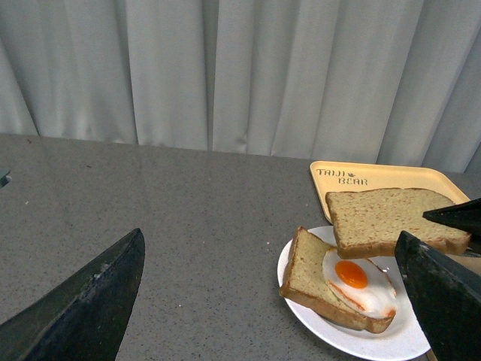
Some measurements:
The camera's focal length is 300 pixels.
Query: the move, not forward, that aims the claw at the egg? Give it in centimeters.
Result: 13.5 to the right, then 22.3 down
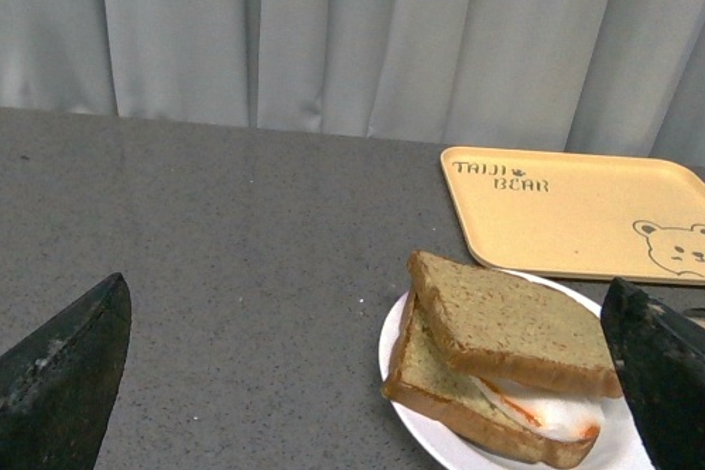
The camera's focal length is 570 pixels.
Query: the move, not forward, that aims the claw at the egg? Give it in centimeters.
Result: 14.6 to the right, then 23.0 down
